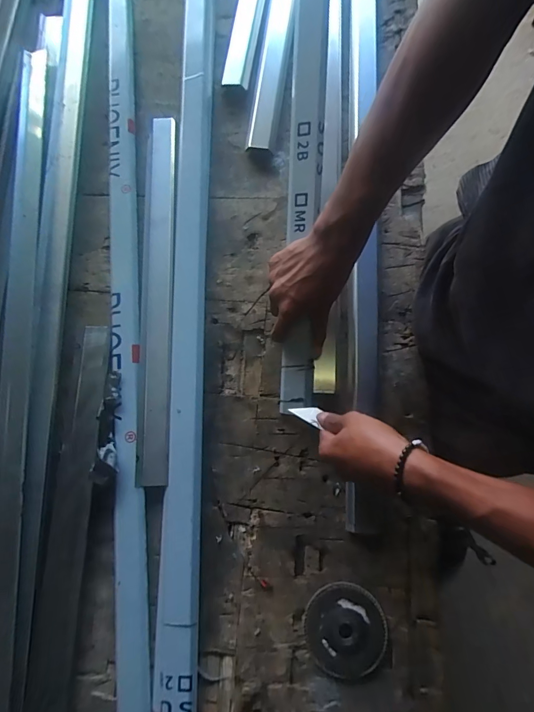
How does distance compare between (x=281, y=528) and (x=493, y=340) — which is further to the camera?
(x=281, y=528)

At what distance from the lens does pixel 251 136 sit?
0.555 meters

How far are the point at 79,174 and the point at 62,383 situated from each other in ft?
1.051

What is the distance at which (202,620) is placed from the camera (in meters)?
0.451

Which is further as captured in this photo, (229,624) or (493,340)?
(229,624)

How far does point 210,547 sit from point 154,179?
52.3 cm

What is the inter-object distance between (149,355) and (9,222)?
300 mm

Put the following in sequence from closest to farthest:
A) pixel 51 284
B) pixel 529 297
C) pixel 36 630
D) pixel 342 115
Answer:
pixel 529 297 < pixel 36 630 < pixel 51 284 < pixel 342 115

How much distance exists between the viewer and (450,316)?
0.375 metres

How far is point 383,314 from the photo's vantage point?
0.522 m

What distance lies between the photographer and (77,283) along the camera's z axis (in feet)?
1.766

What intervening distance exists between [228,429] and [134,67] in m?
0.594

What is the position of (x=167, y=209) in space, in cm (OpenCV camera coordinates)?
(-14.8, -21.7, 56.2)

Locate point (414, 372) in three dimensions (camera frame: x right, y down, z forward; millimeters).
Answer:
(196, 21, 500)

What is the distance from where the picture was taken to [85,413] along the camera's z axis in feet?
1.633

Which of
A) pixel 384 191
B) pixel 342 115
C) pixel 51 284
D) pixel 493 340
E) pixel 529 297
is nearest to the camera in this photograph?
pixel 529 297

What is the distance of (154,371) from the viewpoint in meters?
0.501

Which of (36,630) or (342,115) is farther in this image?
(342,115)

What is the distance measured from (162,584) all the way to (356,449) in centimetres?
29.3

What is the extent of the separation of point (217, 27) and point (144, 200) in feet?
1.088

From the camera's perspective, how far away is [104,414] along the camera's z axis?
48.4 centimetres

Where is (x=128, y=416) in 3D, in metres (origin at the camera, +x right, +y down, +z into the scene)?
(-0.179, 0.079, 0.488)

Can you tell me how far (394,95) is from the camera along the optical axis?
0.330 m
